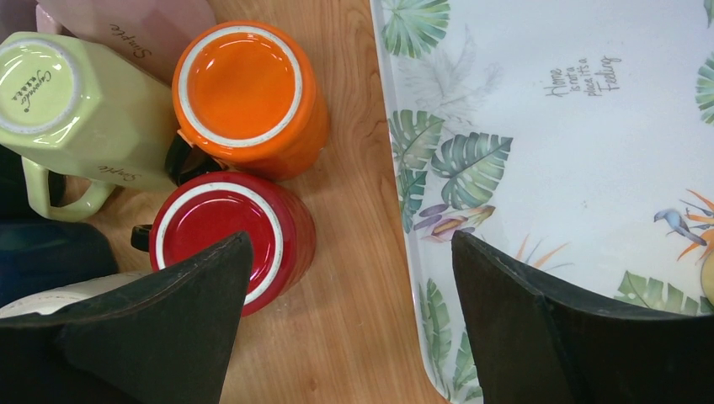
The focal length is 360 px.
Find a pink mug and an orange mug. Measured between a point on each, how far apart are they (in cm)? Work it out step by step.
Pink mug: pixel (147, 29), depth ≈ 20.8 cm
Orange mug: pixel (248, 100), depth ≈ 20.3 cm
Offset across the image ≈ 7.4 cm
Depth offset = 20.8 - 20.3 = 0.5 cm
Straight-line distance = √(offset across the image² + depth offset²) = √(7.4² + 0.5²) = 7.4 cm
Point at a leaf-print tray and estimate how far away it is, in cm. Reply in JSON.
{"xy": [549, 94], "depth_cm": 28.0}
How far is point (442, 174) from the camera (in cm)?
27.8
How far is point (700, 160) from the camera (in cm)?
27.8
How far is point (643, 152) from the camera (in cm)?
27.8
